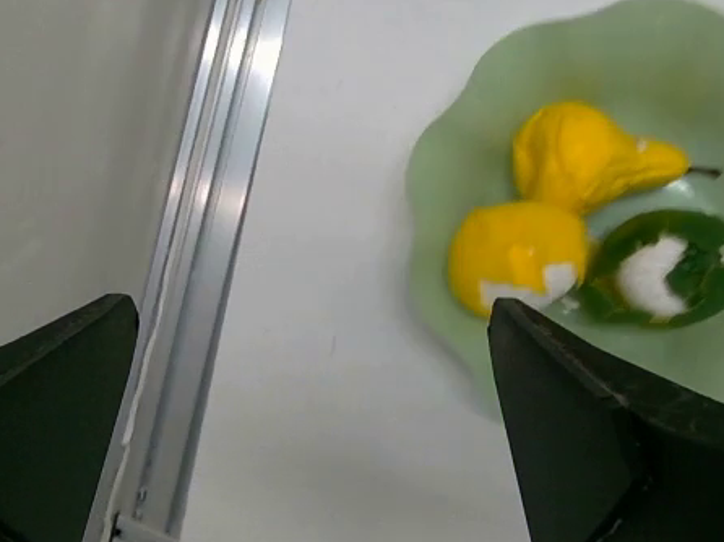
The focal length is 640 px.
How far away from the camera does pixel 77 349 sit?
0.384ft

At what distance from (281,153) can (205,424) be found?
19.6 cm

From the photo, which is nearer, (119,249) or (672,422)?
(672,422)

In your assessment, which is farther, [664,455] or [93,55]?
[93,55]

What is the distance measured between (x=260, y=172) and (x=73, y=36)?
6.91 inches

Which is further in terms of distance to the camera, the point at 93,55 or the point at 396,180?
the point at 93,55

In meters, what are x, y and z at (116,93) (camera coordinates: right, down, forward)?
(-0.176, -0.127, 0.440)

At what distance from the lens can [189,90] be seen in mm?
450

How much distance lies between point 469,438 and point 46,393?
330mm

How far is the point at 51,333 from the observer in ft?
0.38

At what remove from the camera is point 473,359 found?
1.110 feet

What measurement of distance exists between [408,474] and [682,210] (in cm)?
22.5

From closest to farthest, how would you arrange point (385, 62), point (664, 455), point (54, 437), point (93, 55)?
point (664, 455)
point (54, 437)
point (385, 62)
point (93, 55)

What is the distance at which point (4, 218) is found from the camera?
0.47m

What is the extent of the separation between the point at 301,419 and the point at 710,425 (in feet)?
1.21

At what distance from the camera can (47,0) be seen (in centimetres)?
45.0

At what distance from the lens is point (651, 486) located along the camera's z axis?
0.08m

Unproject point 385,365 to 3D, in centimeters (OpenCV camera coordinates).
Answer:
(1.5, 6.0, 41.3)

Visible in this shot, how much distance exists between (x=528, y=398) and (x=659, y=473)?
0.160 feet

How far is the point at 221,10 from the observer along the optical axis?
0.44 m

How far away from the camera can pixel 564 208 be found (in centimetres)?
33.1

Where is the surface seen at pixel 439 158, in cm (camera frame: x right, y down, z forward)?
(4.2, -6.2, 34.7)

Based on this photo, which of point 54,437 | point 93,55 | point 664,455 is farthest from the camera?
point 93,55
